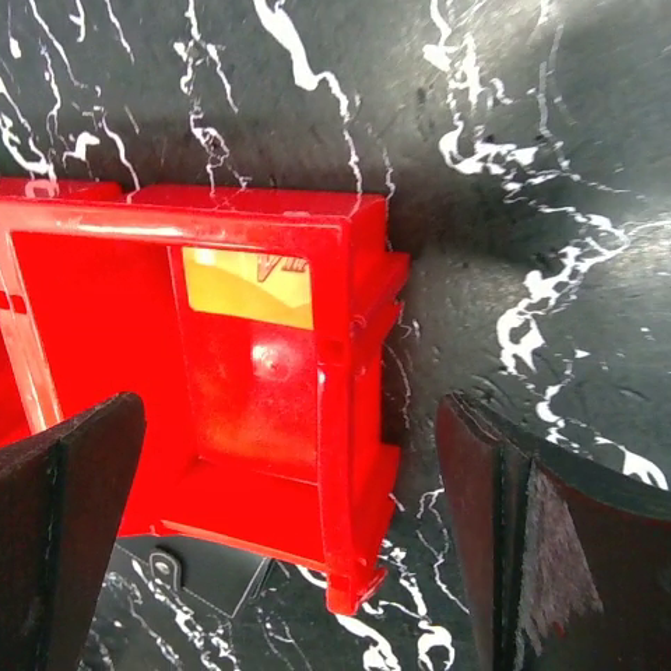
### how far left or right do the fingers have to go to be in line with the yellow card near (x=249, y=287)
left by 0.8 inches

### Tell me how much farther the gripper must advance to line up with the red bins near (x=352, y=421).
~0.2 inches

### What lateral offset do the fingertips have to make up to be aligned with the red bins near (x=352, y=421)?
right by 0.7 inches

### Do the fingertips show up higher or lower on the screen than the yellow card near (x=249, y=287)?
lower

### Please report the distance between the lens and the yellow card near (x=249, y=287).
~9.3 inches

